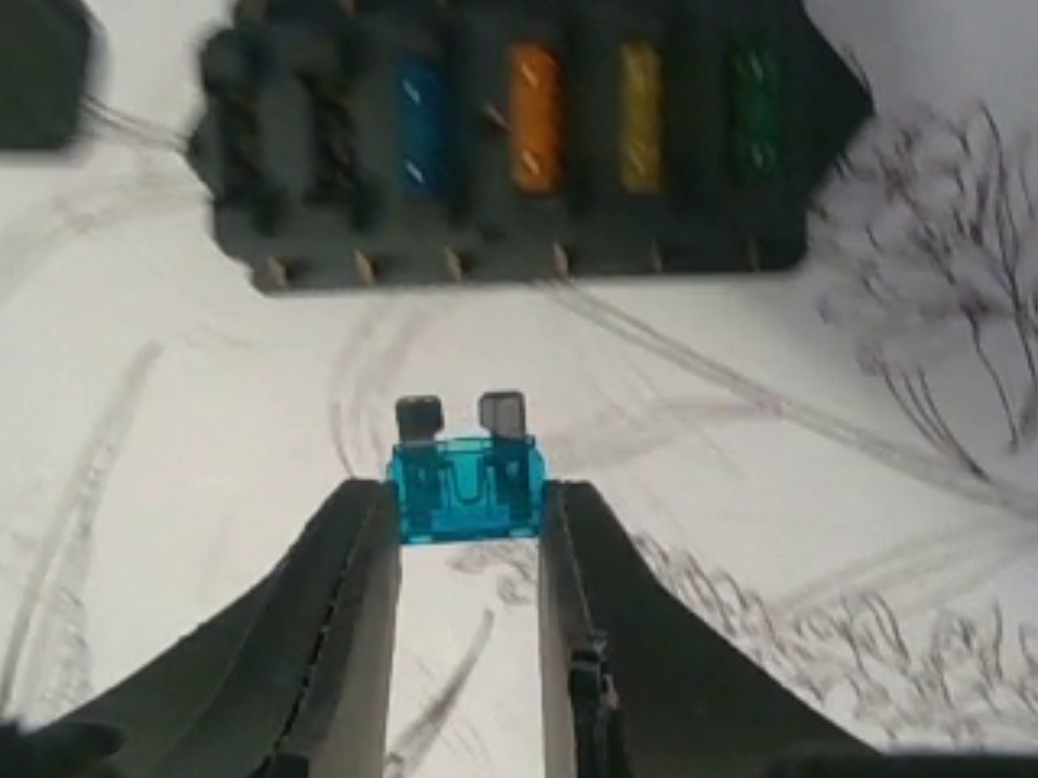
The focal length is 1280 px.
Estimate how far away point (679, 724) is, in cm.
7.9
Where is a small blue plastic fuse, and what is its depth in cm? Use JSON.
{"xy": [465, 487], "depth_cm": 14.7}
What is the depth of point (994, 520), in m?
0.21
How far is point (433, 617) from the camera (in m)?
0.23
